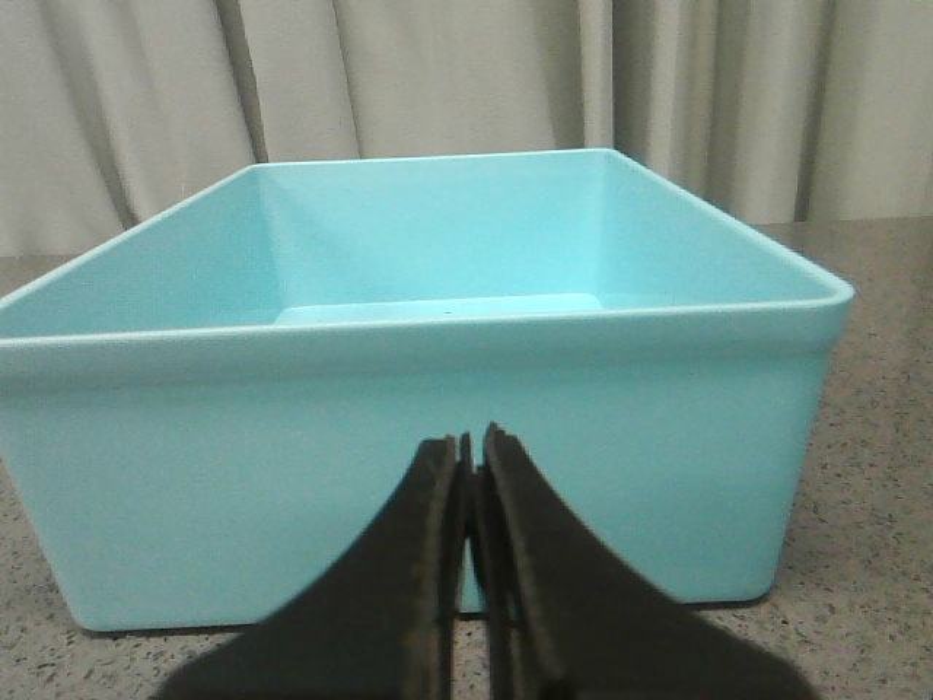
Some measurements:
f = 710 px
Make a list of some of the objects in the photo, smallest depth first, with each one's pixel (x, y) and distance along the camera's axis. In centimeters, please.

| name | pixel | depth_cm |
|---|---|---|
| light blue plastic bin | [203, 407] | 19.0 |
| white curtain | [112, 113] | 65.6 |

